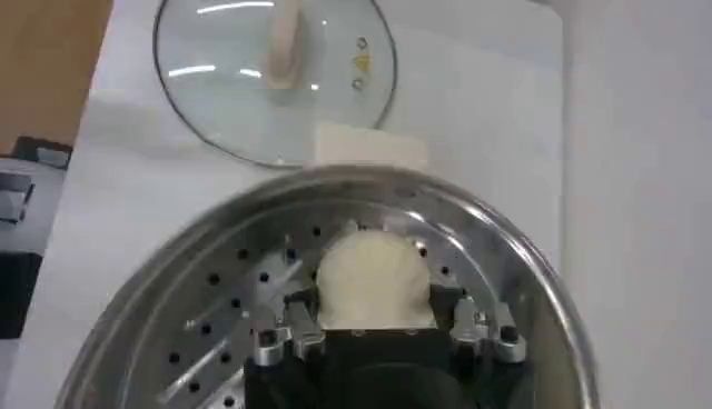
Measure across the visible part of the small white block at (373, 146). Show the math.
Physical span ≈ 7.4 cm
Edges: (312, 145), (426, 148)
Span in pixels = √((426 - 312)² + (148 - 145)²) = 114 px
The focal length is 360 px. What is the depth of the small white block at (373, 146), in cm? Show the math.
Distance from the camera = focal length × physical span / span in pixels = 360 × 7.4 / 114 = 23.4 cm
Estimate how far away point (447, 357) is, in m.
0.122
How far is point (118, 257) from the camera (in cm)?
36.8
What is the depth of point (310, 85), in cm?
43.5
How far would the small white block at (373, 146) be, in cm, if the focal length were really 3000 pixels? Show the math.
Distance from the camera = focal length × physical span / span in pixels = 3000 × 7.4 / 114 = 194.7 cm
